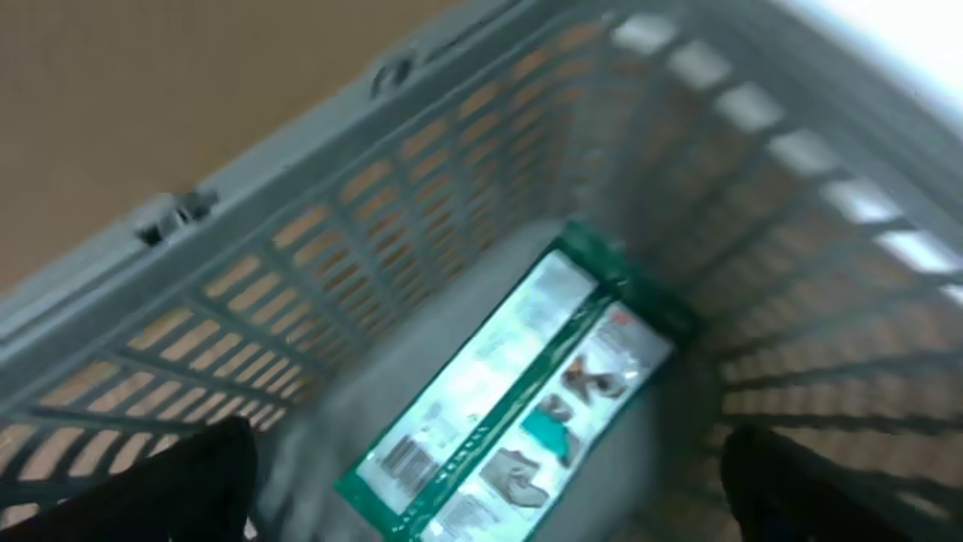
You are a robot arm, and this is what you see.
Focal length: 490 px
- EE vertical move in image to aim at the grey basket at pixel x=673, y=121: up
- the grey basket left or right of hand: right
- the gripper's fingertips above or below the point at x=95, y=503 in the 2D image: above
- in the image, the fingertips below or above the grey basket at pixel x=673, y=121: below
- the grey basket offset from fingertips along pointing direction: 22.8 centimeters
